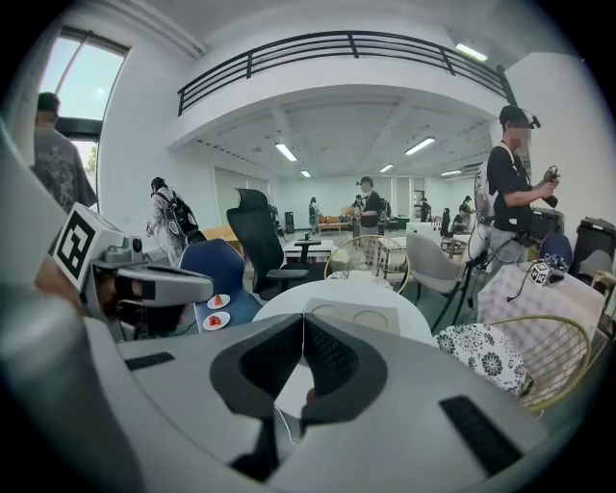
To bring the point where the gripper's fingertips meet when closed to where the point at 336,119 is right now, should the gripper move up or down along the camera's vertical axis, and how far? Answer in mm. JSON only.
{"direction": "up", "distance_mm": 2343}

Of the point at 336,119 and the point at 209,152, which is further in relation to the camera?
the point at 209,152

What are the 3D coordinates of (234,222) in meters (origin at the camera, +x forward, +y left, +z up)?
(0.829, 0.437, 0.122)

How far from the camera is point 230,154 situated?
10.940ft

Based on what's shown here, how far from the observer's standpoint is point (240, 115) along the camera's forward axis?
1.517 metres

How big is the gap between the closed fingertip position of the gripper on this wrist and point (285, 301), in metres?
0.414

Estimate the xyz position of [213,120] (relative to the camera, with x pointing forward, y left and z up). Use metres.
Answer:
(1.483, 1.317, 1.731)

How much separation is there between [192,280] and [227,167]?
428.5 centimetres

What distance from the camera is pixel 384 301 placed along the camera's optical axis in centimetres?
41.6

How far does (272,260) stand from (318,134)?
3072mm

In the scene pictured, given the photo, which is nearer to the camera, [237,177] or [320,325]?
[320,325]

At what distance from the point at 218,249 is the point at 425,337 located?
1.123 metres

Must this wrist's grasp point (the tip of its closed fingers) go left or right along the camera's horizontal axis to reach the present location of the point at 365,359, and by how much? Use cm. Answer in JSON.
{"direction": "right", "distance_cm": 3.4}

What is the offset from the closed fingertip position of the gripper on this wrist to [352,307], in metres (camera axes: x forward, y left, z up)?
(0.241, -0.127, -0.114)

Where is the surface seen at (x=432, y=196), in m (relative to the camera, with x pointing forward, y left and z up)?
(4.116, -4.531, 1.649)

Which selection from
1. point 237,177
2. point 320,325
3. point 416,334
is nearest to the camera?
point 320,325

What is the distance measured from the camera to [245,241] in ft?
2.913

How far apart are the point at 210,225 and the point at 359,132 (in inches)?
154.70

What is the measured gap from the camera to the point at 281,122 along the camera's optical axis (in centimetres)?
203.6

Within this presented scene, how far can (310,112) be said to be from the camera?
1.963 m

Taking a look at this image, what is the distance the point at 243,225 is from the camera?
0.889 meters

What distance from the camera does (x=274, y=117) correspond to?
1.874 metres

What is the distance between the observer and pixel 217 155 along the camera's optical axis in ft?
9.511

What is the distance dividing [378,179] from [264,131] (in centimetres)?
435.4

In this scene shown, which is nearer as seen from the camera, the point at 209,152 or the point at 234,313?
the point at 234,313

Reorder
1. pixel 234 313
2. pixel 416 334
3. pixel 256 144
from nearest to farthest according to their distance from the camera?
pixel 416 334, pixel 234 313, pixel 256 144

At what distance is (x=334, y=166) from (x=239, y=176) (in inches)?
128.31
